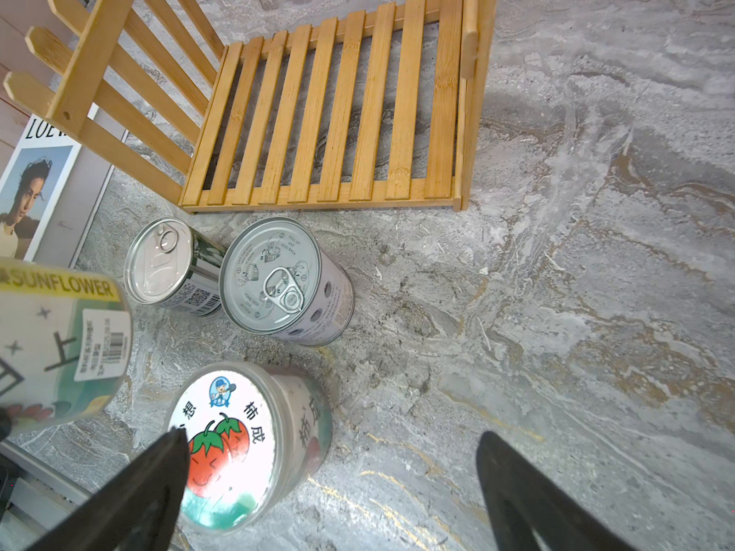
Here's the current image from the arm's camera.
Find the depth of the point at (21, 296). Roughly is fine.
122 mm
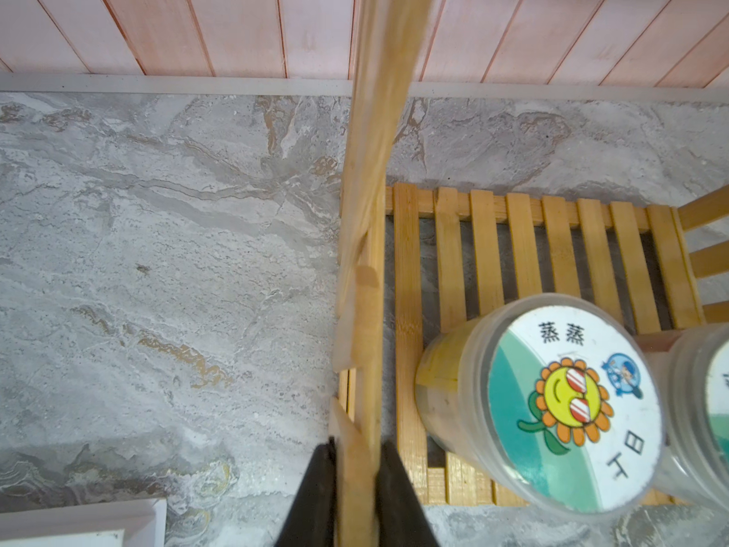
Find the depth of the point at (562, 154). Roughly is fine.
299 mm
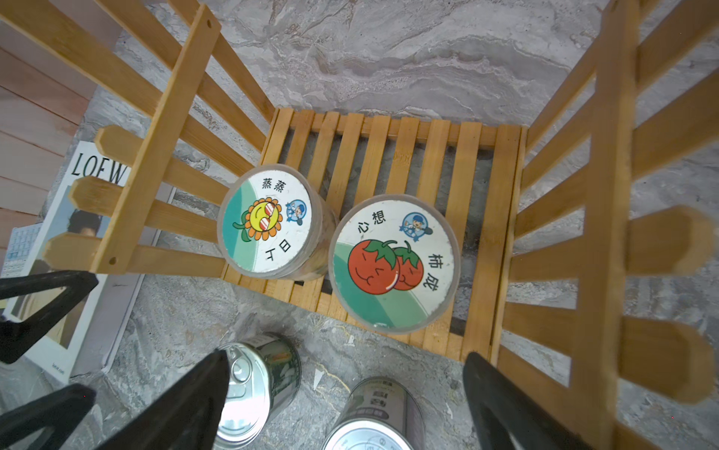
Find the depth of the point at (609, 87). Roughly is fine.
125 mm
